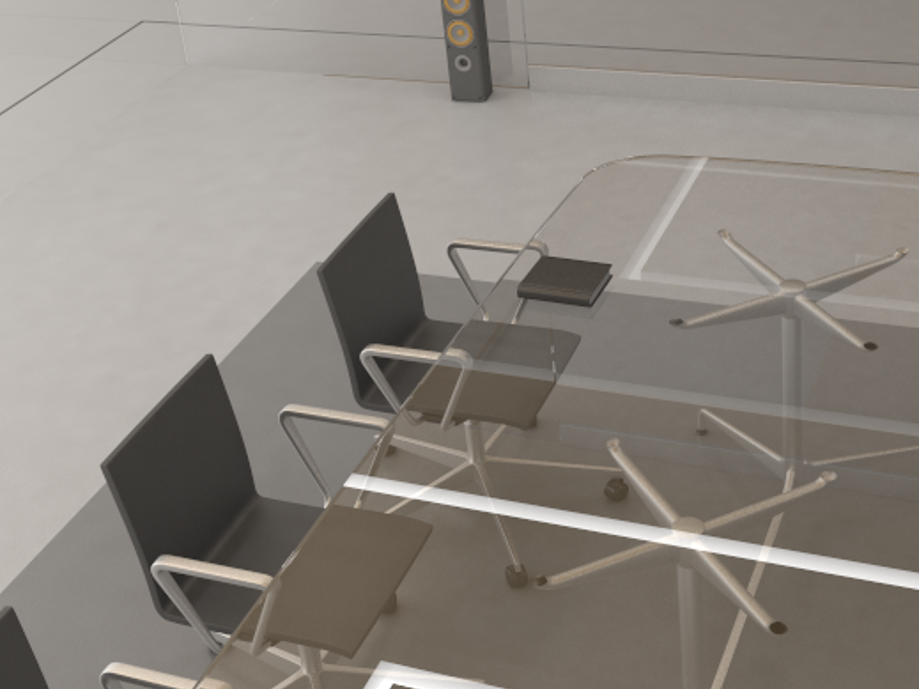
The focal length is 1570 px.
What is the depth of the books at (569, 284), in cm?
371.0
